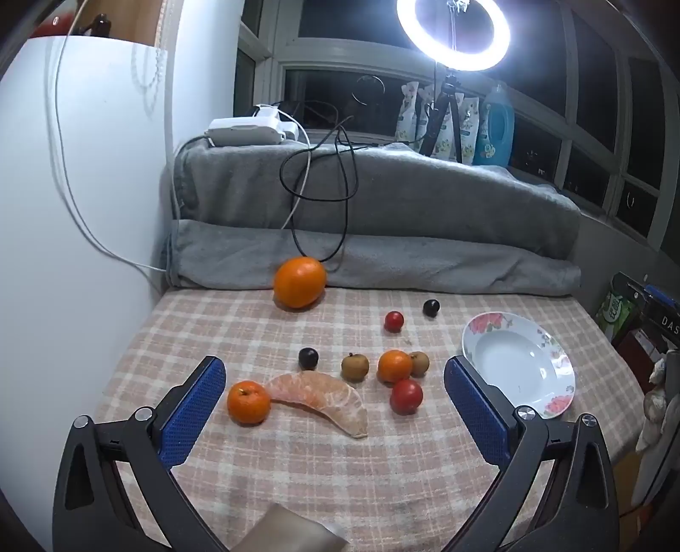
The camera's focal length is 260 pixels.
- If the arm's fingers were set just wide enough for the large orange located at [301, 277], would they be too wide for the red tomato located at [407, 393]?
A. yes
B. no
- A
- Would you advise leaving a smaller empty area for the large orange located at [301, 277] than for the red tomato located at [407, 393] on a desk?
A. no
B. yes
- A
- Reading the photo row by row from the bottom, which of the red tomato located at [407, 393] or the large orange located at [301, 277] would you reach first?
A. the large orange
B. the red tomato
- B
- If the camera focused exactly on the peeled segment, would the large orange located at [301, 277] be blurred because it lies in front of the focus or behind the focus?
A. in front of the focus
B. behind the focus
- B
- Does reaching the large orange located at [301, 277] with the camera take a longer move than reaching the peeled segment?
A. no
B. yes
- B
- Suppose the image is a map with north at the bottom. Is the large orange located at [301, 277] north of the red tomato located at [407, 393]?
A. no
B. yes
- A
